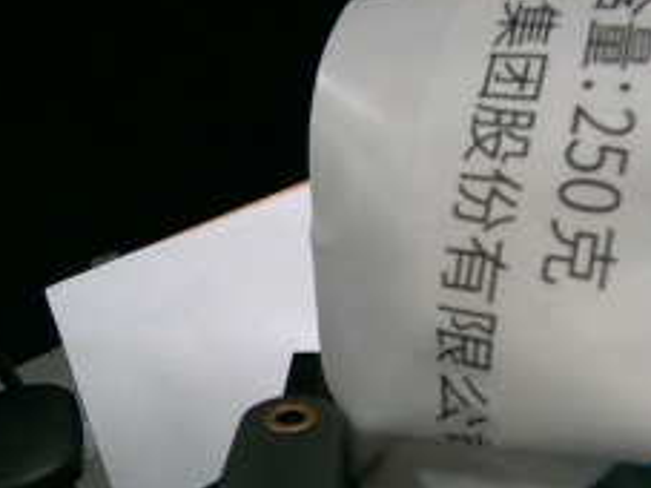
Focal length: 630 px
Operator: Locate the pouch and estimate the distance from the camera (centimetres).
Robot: 632,228, 5.9 cm
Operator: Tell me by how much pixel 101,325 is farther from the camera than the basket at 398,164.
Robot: I'd need a view that shows the basket, and this one doesn't.
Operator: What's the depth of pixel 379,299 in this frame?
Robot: 7.2 cm
